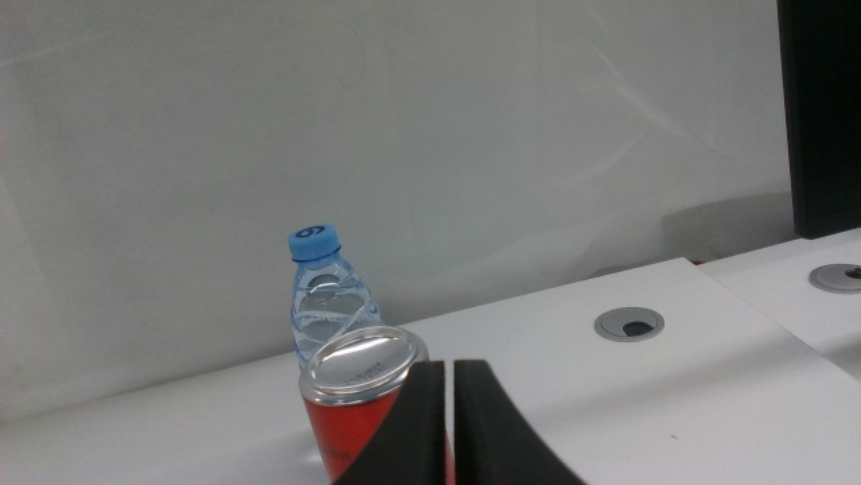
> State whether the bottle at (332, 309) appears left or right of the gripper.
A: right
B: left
B
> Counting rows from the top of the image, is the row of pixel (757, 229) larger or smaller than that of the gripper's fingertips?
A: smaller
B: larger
A
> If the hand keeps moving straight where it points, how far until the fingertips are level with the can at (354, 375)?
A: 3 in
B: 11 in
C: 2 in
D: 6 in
D
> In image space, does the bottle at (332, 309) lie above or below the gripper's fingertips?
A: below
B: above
B
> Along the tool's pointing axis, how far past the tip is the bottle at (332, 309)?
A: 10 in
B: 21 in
A
